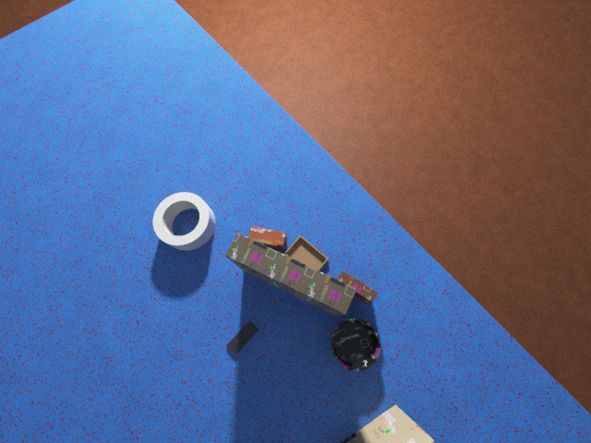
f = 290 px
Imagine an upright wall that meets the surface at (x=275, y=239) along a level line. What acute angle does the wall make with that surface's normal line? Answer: 0 degrees
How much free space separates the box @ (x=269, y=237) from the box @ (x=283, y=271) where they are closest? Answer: 0.018 metres
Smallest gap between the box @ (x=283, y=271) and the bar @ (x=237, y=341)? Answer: 0.081 metres
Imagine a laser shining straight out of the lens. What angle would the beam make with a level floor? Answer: 72 degrees
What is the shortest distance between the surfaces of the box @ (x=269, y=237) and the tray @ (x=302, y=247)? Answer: 0.007 metres
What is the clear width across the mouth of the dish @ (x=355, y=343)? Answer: 0.082 metres
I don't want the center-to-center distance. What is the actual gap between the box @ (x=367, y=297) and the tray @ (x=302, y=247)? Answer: 0.037 metres
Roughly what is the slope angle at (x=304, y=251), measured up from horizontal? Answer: 0 degrees
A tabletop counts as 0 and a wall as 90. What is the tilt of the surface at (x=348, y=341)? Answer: 0 degrees
